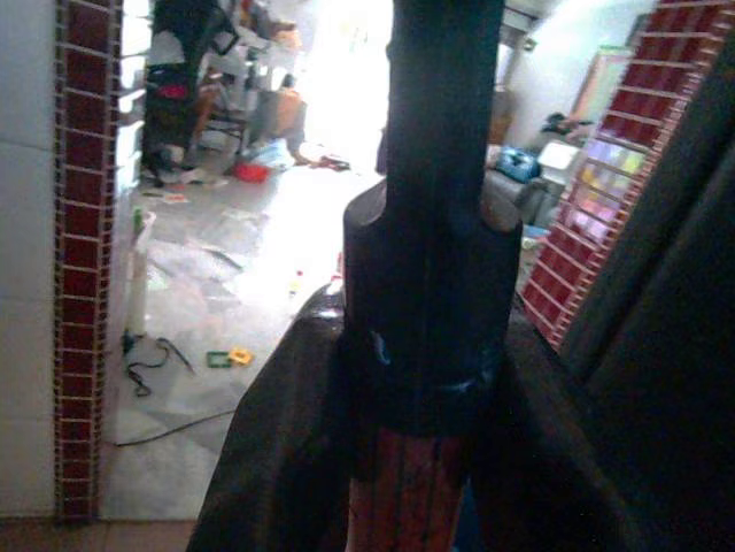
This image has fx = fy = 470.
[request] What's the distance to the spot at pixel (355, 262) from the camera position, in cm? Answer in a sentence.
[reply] In camera coordinates, the spot at pixel (355, 262) has a depth of 6.1cm.
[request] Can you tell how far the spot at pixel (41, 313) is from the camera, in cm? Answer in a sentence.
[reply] In camera coordinates, the spot at pixel (41, 313) has a depth of 72.2cm.
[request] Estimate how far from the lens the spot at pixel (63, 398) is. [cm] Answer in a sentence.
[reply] The range from the camera to the spot at pixel (63, 398) is 78.7cm.
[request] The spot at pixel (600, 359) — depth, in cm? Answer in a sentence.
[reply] In camera coordinates, the spot at pixel (600, 359) has a depth of 103.2cm.
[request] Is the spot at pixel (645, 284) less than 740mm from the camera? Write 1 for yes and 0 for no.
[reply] 0
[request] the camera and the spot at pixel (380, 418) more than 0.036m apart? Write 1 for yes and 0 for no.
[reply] 1
